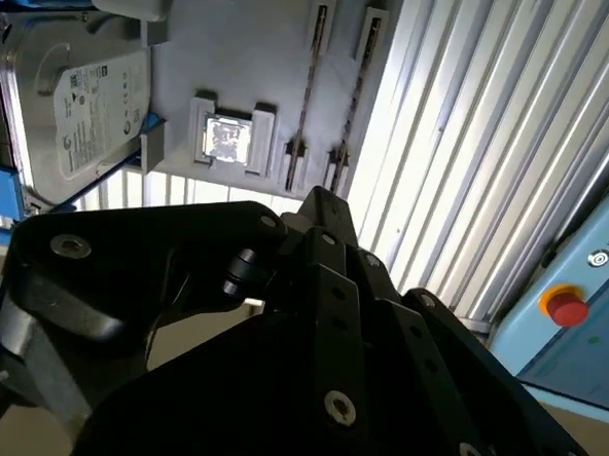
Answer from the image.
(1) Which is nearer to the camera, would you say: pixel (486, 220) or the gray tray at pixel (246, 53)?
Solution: gray tray at pixel (246, 53)
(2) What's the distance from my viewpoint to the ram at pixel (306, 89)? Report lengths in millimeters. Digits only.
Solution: 308
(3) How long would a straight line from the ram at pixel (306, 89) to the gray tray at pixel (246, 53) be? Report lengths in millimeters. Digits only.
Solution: 51
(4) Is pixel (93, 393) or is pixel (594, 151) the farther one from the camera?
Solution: pixel (594, 151)
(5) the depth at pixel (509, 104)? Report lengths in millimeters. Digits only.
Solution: 313
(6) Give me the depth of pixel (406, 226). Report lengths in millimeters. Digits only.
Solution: 372
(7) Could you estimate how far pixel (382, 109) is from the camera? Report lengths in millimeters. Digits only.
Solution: 320
